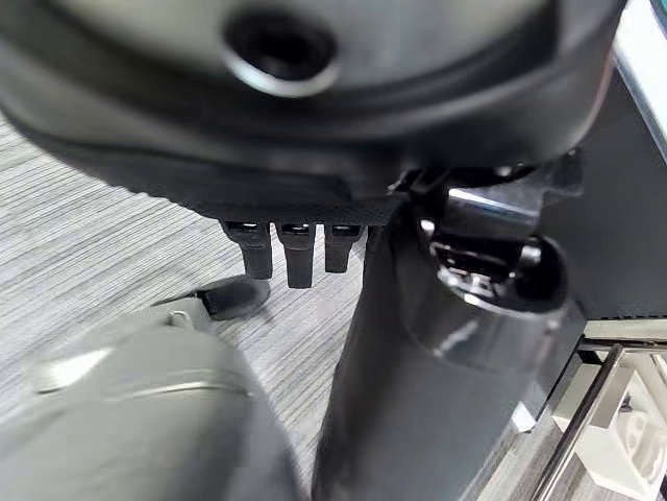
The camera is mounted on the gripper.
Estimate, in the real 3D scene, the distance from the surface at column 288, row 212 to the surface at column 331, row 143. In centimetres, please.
~3.2 centimetres

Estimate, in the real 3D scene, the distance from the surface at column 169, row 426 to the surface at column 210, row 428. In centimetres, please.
~2.0 centimetres

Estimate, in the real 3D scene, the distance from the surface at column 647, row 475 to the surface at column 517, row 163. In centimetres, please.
~122.8 centimetres

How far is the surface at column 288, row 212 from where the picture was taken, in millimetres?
The surface at column 288, row 212 sits about 86 millimetres away.

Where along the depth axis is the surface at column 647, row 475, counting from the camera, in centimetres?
The depth is 82.3 centimetres.

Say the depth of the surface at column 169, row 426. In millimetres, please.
About 164 millimetres from the camera.

